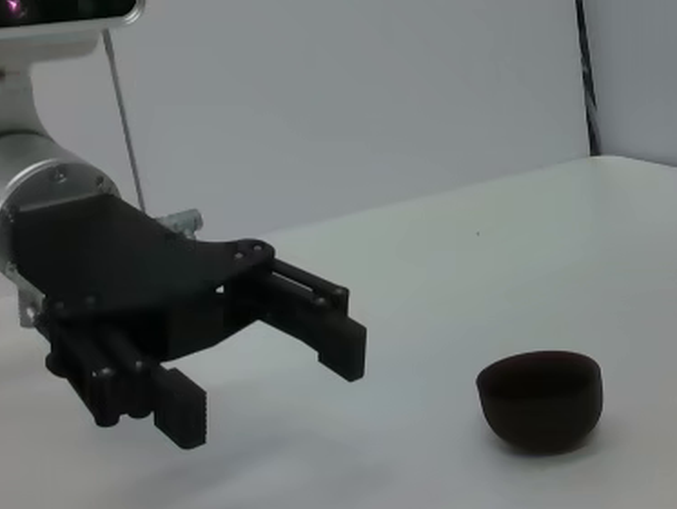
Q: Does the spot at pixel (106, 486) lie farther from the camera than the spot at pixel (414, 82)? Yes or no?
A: No
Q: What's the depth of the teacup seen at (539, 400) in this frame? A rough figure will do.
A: 45 cm
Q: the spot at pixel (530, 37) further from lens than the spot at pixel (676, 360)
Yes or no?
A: Yes
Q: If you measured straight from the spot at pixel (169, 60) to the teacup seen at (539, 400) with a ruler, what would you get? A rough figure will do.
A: 49 cm
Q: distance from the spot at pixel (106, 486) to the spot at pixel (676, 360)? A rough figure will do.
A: 27 cm
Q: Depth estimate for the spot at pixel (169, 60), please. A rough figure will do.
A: 84 cm
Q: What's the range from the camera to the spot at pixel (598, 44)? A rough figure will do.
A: 95 cm
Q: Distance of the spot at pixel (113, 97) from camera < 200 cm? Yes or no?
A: Yes
